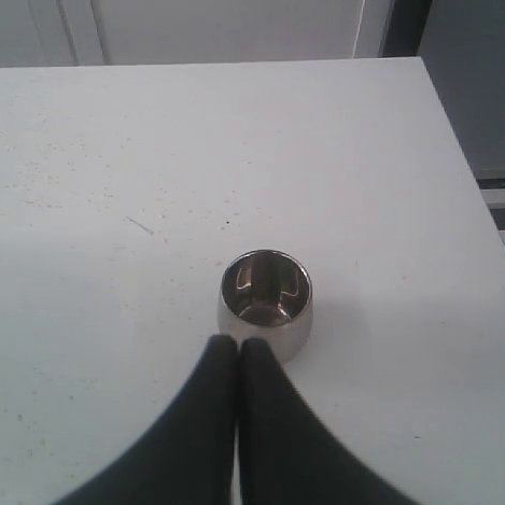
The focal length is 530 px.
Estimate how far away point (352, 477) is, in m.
0.068
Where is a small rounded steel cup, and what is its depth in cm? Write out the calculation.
Pixel: (264, 302)
Endpoints: (222, 279), (311, 321)
Size in pixels = sqrt((311 - 222)^2 + (321 - 279)^2) = 98 px
Physical size: about 7.4 cm
Depth = focal length * physical size / size in pixels = 530 * 7.4 / 98 = 40.0 cm
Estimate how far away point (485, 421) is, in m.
0.395
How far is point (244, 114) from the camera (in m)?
0.624
